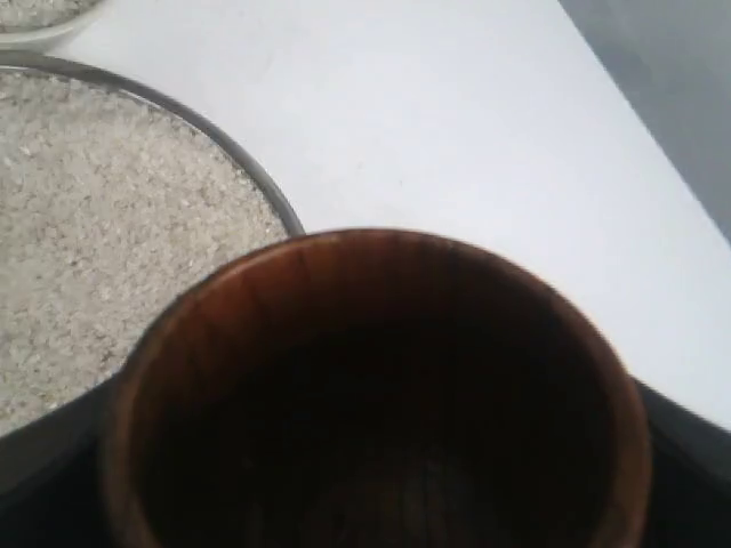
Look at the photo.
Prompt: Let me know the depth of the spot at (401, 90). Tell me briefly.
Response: Approximately 14.7 inches.

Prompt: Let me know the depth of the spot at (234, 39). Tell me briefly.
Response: Approximately 12.7 inches.

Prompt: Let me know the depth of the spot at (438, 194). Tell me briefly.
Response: Approximately 14.3 inches.

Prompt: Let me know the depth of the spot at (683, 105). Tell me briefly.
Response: Approximately 22.3 inches.

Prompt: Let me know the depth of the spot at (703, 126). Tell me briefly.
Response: Approximately 22.1 inches.

